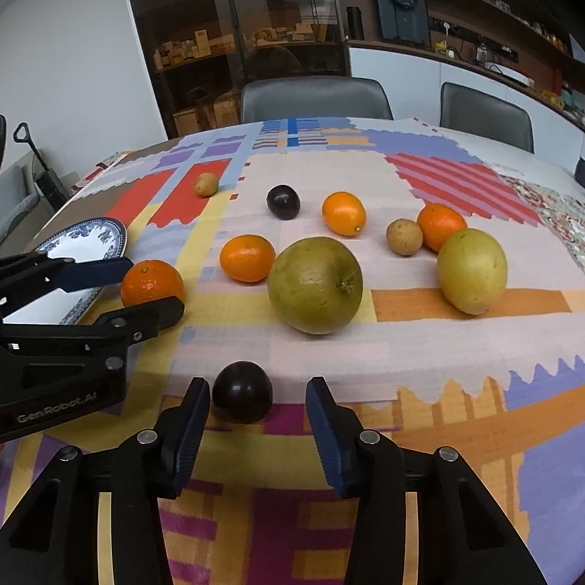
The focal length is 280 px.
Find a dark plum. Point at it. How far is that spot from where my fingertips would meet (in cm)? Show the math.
Where the fingertips would meet: pixel (260, 386), depth ~ 12.9 cm
Dark plum: pixel (242, 392), depth ~ 10.9 cm
Ahead = object depth - fingertip depth = 10.9 - 12.9 = -2.0 cm
Right of the fingertips ~ -0.7 cm
Down from the fingertips ~ -0.3 cm
Straight-line distance = sqrt(ahead**2 + right**2 + down**2) = sqrt((-2.0)**2 + (-0.7)**2 + (-0.3)**2) = 2.1 cm
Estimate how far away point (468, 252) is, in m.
0.115
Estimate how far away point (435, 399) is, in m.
0.110
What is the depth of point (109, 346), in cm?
10.7
